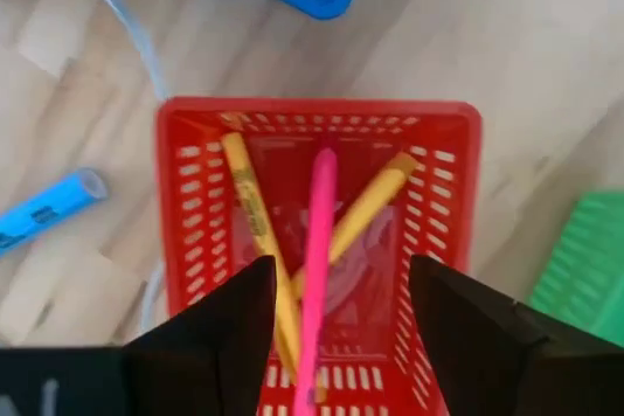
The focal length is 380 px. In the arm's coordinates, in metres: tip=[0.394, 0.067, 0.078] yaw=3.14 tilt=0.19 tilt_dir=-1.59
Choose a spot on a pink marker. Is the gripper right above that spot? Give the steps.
Pink marker: pixel (318, 264)
Spot straight below the gripper: (334, 228)
Gap right in the picture ≈ -0.008 m
Gap up in the picture ≈ -0.016 m
Picture right, in the arm's axes = (cos(yaw), sin(yaw)) = (cos(3.14), sin(3.14)) = (-1.000, 0.002)
Picture up, in the arm's axes = (-sin(yaw), cos(yaw)) = (-0.002, -1.000)
Move = gap right * picture right + gap up * picture up = -0.008 * (-1.000, 0.002) + (-0.016) * (-0.002, -1.000) = (0.008, 0.016) m
New position = tip + move = (0.394, 0.067) + (0.008, 0.016) = (0.402, 0.083) m
Length of the move = sqrt(0.008^2 + 0.016^2) = 0.018 m
Lined up (within 0.02 m)? 0.018 < 0.02, so yes
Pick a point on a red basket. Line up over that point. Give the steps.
Red basket: pixel (283, 173)
Spot straight below the gripper: (334, 228)
Gap right in the picture ≈ -0.025 m
Gap up in the picture ≈ 0.024 m
Picture right, in the arm's axes = (cos(yaw), sin(yaw)) = (cos(3.14), sin(3.14)) = (-1.000, 0.002)
Picture up, in the arm's axes = (-sin(yaw), cos(yaw)) = (-0.002, -1.000)
Move = gap right * picture right + gap up * picture up = -0.025 * (-1.000, 0.002) + 0.024 * (-0.002, -1.000) = (0.025, -0.024) m
New position = tip + move = (0.394, 0.067) + (0.025, -0.024) = (0.419, 0.043) m
Length of the move = sqrt(0.025^2 + (-0.024)^2) = 0.035 m
Lined up before moving (within 0.02 m)? 0.035 >= 0.02, so no
